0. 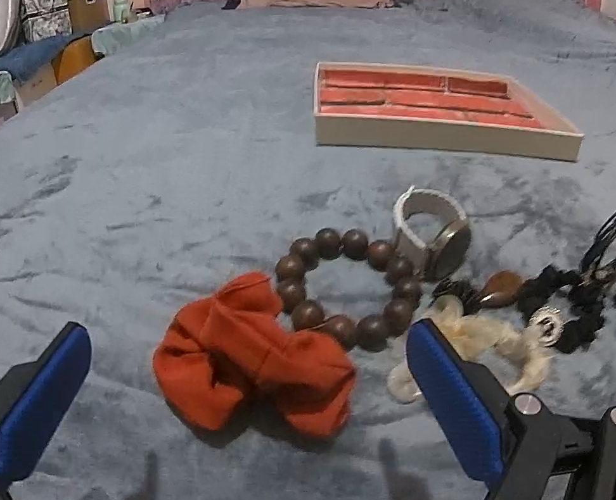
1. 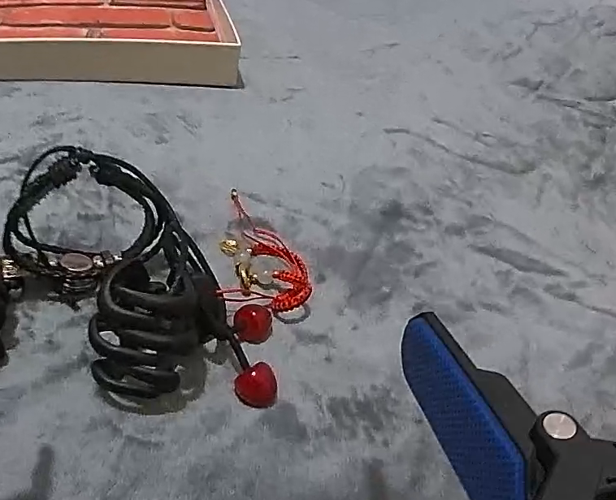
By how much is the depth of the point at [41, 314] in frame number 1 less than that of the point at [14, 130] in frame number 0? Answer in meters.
0.278 m.
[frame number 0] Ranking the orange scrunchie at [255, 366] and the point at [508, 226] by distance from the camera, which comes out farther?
The point at [508, 226].
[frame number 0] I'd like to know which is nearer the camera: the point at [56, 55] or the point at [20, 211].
The point at [20, 211].
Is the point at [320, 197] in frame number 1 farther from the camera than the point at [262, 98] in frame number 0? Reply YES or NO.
NO.
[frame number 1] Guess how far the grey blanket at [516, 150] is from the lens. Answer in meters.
About 0.381 m.
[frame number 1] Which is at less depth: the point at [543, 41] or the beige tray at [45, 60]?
The beige tray at [45, 60].
